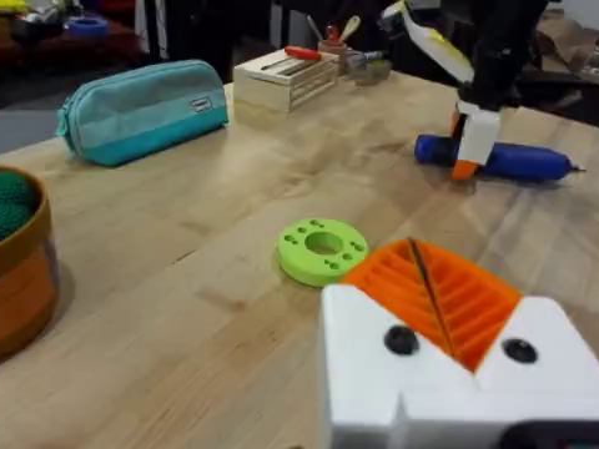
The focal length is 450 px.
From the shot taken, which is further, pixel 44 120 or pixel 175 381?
pixel 44 120

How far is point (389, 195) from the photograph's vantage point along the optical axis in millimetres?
544

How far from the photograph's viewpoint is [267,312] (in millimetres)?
378

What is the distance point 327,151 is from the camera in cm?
62.2

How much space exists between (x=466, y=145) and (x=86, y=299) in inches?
17.17

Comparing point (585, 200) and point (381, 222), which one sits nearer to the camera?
point (381, 222)

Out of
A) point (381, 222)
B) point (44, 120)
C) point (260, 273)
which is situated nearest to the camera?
point (260, 273)

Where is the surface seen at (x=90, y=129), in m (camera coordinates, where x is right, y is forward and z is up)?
(-0.235, 0.512, 0.107)

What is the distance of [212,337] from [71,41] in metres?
1.288

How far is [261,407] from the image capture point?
1.012ft

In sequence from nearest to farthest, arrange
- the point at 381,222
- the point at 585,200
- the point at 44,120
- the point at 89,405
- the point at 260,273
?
the point at 89,405 → the point at 260,273 → the point at 381,222 → the point at 585,200 → the point at 44,120

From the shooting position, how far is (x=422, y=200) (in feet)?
1.778

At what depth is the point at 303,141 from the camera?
0.641 metres

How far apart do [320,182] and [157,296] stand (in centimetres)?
25.1

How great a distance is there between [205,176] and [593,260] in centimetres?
43.7

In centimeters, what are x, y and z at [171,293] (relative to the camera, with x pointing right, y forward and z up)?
(-10.9, 38.8, -5.9)

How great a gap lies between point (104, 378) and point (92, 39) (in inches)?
51.22

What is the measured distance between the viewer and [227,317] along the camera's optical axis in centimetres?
37.1

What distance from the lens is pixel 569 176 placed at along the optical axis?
0.620 meters

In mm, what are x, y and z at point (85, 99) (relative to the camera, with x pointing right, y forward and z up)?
(-236, 503, 138)

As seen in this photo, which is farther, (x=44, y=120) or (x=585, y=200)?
(x=44, y=120)

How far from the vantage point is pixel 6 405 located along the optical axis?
0.295m

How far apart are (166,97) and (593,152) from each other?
626mm
